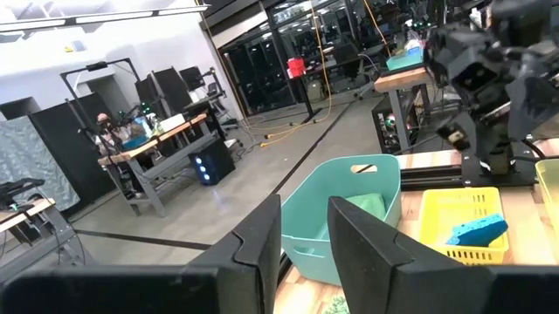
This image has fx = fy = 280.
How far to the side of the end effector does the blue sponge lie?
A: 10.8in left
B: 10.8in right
B: 10.8in right
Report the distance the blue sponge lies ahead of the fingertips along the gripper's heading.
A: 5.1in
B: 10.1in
B: 10.1in
